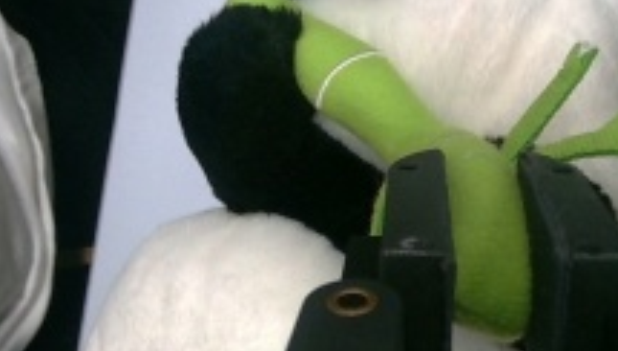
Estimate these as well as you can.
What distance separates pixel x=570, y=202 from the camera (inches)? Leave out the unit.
3.2

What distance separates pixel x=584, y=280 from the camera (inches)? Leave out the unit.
2.7

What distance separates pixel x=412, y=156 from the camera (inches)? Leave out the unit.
4.1

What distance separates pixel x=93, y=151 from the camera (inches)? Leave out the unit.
18.9

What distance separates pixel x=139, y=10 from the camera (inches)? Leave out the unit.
16.2

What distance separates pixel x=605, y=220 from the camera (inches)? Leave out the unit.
3.0

